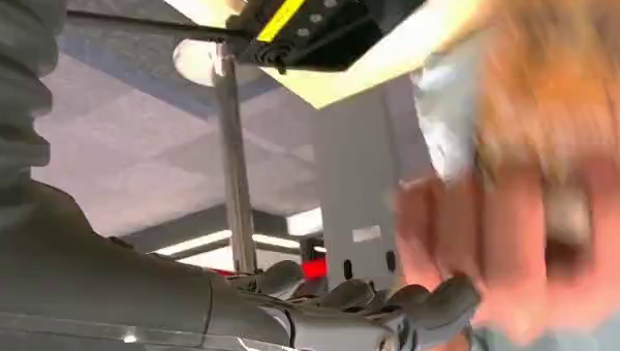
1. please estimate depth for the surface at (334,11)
39.6 cm.
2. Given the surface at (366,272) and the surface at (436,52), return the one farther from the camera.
The surface at (366,272).
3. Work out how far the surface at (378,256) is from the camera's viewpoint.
110.2 cm.
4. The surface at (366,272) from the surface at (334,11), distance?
81.4 cm.
